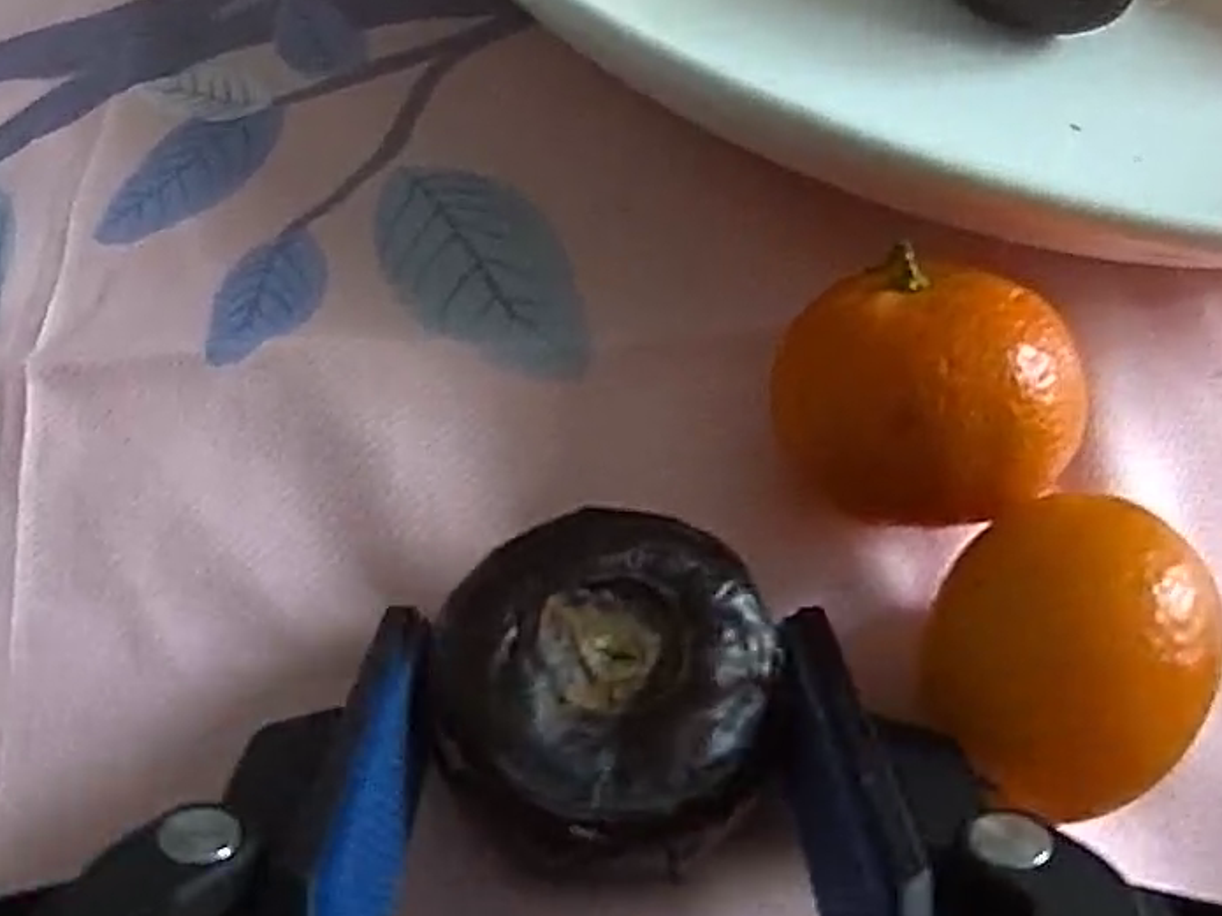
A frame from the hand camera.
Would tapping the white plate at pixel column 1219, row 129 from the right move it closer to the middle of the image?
yes
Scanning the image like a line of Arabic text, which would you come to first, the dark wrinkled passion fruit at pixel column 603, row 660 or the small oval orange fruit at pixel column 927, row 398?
the small oval orange fruit
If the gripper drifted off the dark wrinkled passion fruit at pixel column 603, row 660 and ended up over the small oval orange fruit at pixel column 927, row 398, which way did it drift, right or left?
right
